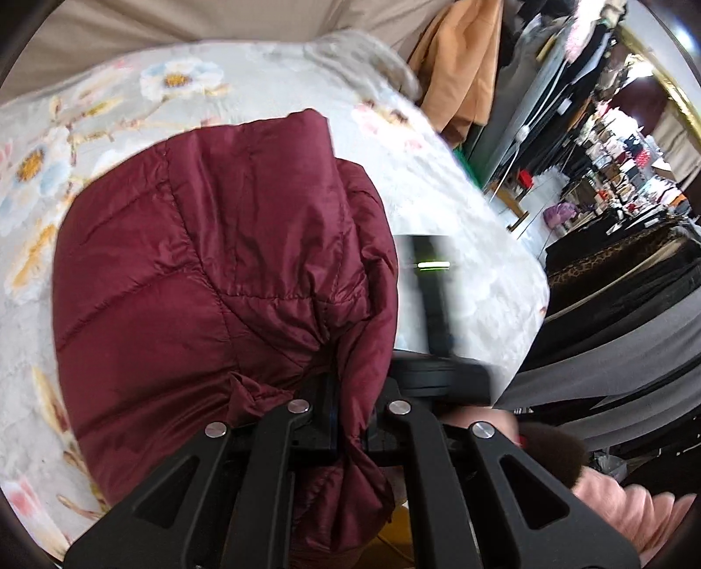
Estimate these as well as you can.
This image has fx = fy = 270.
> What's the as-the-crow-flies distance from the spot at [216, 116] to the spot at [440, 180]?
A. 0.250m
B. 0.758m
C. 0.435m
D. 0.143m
C. 0.435m
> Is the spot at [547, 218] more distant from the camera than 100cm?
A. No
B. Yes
B. Yes
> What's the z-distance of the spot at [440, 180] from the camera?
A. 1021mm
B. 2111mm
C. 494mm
C. 494mm
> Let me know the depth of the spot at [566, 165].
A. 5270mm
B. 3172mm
B. 3172mm
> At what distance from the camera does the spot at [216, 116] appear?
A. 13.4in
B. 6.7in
A. 13.4in
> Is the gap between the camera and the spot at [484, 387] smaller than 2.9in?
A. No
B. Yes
A. No
